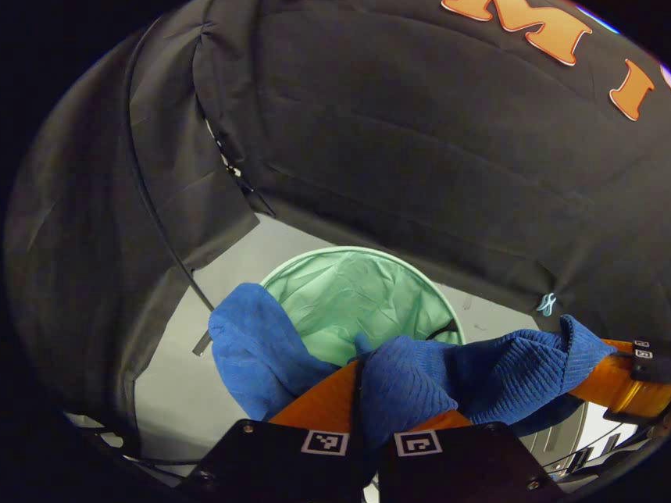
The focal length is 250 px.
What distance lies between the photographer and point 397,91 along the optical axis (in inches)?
19.52

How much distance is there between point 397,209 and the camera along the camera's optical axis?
2.782 ft

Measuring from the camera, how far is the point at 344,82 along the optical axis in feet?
1.695

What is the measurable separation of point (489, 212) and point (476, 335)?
0.703 meters

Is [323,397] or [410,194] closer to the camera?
[323,397]

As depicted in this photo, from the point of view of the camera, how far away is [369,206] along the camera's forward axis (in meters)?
0.886

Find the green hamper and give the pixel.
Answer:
[360, 297]

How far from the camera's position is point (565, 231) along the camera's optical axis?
589mm

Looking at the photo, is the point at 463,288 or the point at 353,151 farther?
the point at 463,288

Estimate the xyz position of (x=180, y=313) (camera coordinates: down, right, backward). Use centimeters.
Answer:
(24.9, -58.7, -77.1)

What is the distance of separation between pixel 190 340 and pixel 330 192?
79.2cm

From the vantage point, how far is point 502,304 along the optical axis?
3.504 ft

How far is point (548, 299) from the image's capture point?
0.877 metres

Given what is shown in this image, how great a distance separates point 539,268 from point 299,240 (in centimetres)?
102.9

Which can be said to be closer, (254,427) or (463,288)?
(254,427)

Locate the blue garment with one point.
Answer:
(422,372)

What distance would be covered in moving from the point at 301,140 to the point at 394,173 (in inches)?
13.00

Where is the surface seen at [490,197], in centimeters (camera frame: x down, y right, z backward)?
(-19.5, 47.5, -65.0)

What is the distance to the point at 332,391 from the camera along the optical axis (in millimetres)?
120
